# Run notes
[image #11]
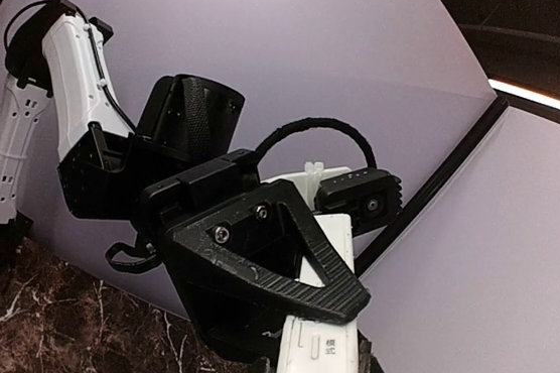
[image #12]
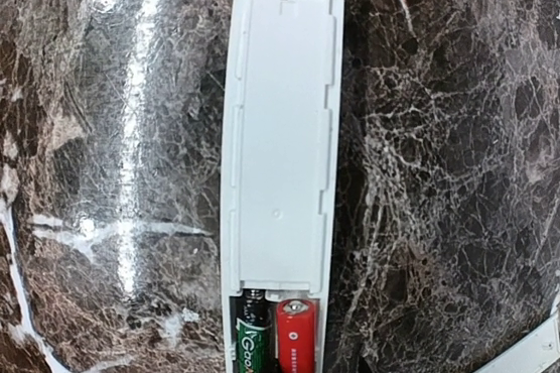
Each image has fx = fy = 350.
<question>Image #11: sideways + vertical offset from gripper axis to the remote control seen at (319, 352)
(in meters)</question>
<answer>In the plane at right angles to the fingers, the tool must move to align with the remote control seen at (319, 352) by 0.002m right and 0.003m up.</answer>
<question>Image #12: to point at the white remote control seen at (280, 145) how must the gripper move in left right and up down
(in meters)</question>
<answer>Centering the claw on the white remote control seen at (280, 145) means moving it 0.008m left and 0.062m up.</answer>
